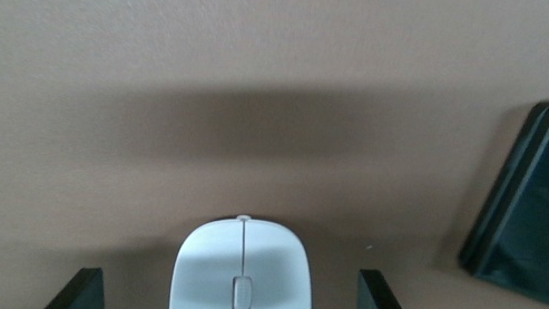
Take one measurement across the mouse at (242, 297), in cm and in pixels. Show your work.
True size ≈ 5.7 cm
Endpoints: (169, 297), (311, 297)
Size in pixels = 311 − 169 = 142 px
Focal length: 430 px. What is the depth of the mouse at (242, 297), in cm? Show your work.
Distance from the camera = focal length × true size ÷ size in pixels = 430 × 5.7 ÷ 142 = 17.3 cm
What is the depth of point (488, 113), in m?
0.176
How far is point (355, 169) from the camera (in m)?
0.177
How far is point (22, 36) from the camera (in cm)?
16.0
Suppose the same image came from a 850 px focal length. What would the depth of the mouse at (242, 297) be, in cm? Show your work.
Distance from the camera = focal length × true size ÷ size in pixels = 850 × 5.7 ÷ 142 = 34.1 cm
